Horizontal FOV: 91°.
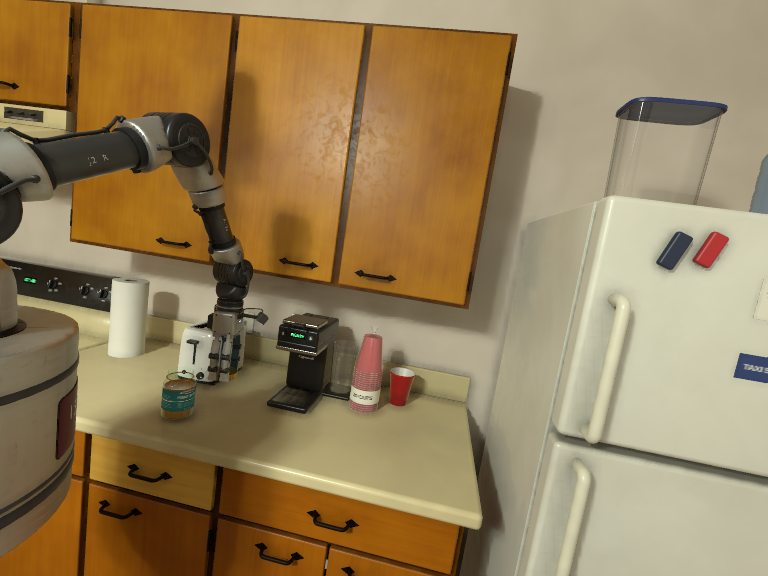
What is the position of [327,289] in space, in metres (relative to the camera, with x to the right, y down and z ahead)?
(-0.221, 0.006, 1.477)

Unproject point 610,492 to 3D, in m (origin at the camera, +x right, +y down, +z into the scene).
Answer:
(0.431, 0.389, 0.719)

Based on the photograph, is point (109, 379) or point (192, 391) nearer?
point (192, 391)

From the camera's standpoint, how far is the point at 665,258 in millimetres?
653

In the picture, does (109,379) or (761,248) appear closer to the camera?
(761,248)

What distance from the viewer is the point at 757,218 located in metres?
0.638

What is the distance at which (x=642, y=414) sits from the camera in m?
0.697

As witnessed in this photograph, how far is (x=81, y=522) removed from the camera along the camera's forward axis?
1020 millimetres

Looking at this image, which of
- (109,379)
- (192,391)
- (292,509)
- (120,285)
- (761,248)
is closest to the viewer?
(761,248)

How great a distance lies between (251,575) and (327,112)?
124.8cm

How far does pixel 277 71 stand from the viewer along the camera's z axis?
3.610ft

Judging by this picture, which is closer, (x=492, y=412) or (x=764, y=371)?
(x=764, y=371)

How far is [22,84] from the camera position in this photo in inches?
48.48

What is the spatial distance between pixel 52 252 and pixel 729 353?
7.535ft

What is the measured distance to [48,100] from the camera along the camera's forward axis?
1.223m

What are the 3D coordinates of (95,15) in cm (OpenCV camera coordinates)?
(-89.3, -84.3, 116.9)

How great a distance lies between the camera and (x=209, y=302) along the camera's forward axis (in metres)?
1.560

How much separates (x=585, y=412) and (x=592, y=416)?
46mm

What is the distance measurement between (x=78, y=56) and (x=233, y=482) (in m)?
1.393

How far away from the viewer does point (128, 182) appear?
1.208m

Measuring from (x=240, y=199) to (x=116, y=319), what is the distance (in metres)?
0.662

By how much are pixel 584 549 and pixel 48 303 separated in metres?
2.017

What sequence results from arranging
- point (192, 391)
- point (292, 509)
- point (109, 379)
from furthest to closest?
point (109, 379) > point (192, 391) > point (292, 509)
